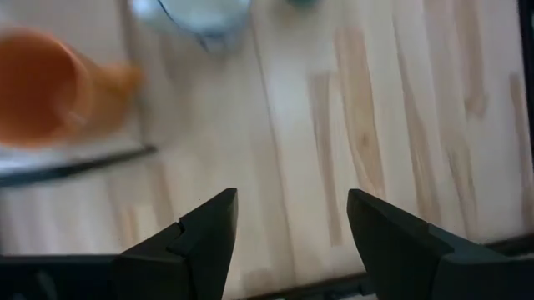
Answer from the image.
How far from the tips of my gripper is the orange cup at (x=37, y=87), in cm? Roughly 26.9 cm.
